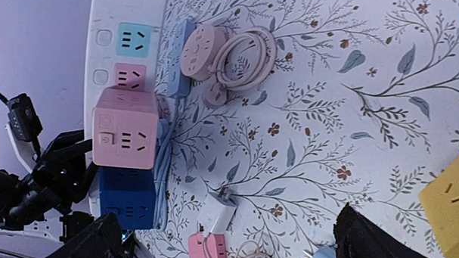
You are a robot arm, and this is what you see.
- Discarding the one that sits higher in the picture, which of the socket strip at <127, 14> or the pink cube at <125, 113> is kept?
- The pink cube
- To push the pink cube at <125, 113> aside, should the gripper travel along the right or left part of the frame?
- Left
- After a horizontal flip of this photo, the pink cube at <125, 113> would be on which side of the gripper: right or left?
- Right
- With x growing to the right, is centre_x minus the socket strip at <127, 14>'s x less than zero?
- No
